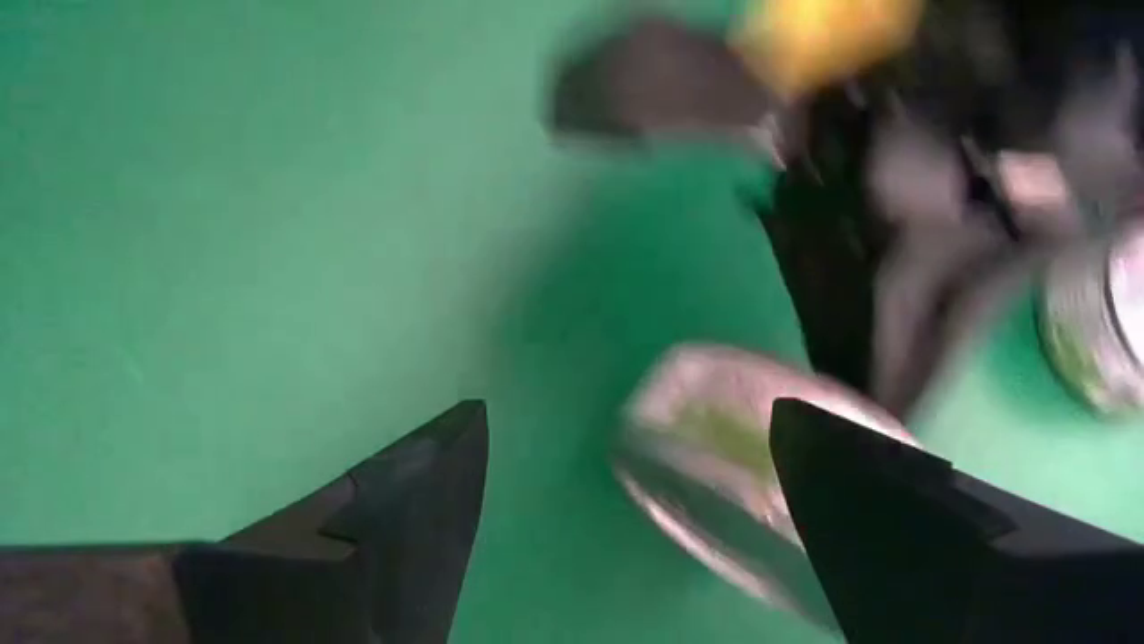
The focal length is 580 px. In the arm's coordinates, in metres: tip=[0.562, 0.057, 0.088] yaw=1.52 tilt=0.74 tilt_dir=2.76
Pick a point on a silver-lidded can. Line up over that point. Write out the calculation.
Silver-lidded can: at (1091, 321)
Going straight down, the gripper lands at: (534, 464)
Error right in the image: about 0.238 m
Error up in the image: about 0.064 m
Image right, in the arm's axes = (cos(yaw), sin(yaw)) = (cos(1.52), sin(1.52)) = (0.051, 0.999)
Image up, in the arm's axes = (-sin(yaw), cos(yaw)) = (-0.999, 0.051)
Move = error right * image right + error up * image up = 0.238 * (0.051, 0.999) + 0.064 * (-0.999, 0.051) = (-0.052, 0.241) m
Target = tip + move = (0.562, 0.057) + (-0.052, 0.241) = (0.510, 0.298) m
Length of the move = sqrt((-0.052)^2 + 0.241^2) = 0.247 m
Lined up before the move (within 0.02 m)? 0.247 >= 0.02, so no
